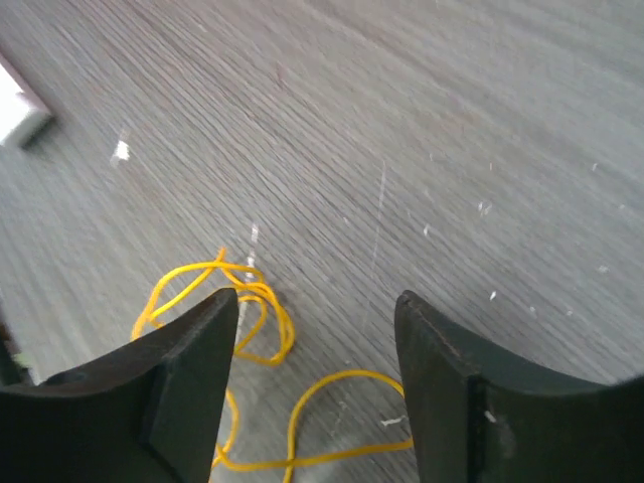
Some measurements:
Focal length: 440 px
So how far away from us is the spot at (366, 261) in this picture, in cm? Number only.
17.3
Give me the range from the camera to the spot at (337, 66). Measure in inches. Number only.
8.2
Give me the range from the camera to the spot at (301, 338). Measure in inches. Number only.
6.7
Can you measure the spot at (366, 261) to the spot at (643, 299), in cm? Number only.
9.4
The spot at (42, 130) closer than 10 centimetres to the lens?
no
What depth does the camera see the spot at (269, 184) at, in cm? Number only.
19.8
